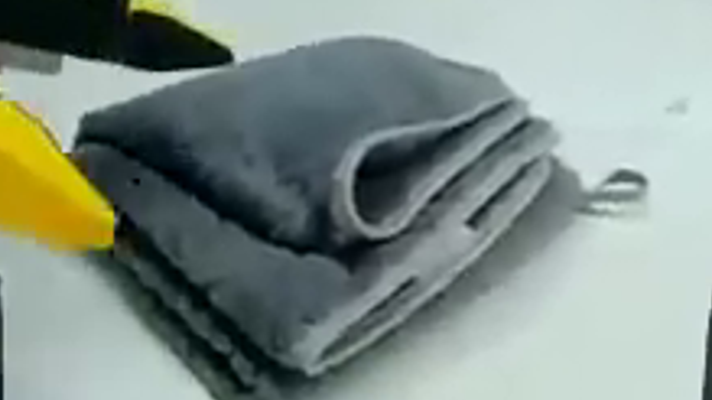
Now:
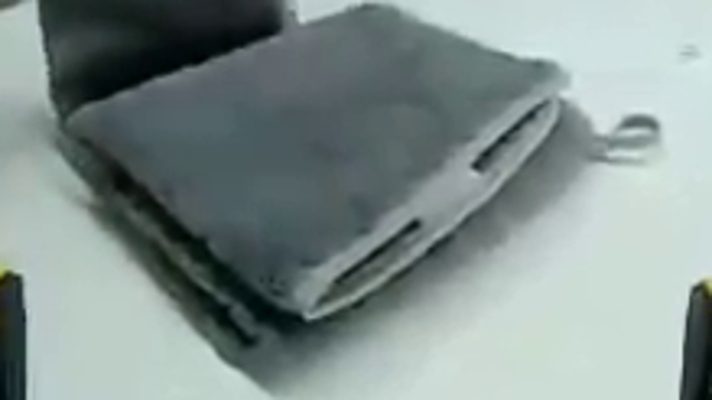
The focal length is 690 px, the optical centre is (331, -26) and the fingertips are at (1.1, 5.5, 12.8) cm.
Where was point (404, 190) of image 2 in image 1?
[401, 246]
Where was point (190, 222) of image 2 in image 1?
[190, 270]
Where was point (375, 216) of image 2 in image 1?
[373, 272]
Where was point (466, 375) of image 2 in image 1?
out of view
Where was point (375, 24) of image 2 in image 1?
[372, 53]
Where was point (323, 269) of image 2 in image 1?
[324, 326]
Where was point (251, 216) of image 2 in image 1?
[251, 263]
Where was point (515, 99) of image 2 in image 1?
[507, 155]
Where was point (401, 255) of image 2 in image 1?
[398, 310]
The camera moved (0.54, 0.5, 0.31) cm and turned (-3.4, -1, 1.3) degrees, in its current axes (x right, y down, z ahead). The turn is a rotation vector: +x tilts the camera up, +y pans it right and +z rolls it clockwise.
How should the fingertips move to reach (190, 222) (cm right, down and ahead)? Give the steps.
In image 1: (190, 270)
Lens distortion: too large to triangulate
Depth ≈ 22.0 cm
Right of the camera ≈ -4.8 cm
Down from the camera ≈ 8.4 cm
From the fingertips = (right, down, depth) - fingertips = (-4.8, 8.4, 22.0) - (1.1, 5.5, 12.8) = (-5.9, 2.9, 9.2) cm
Would closing now pinch that exact spot? no
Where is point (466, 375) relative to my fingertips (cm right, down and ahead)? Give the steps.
In image 1: out of view, so can't triangulate
Depth ≈ 18.0 cm
Right of the camera ≈ 4.1 cm
Down from the camera ≈ 12.1 cm
From the fingertips = (right, down, depth) - fingertips = (4.1, 12.1, 18.0) - (1.1, 5.5, 12.8) = (3.0, 6.6, 5.2) cm
Would closing now pinch that exact spot? no
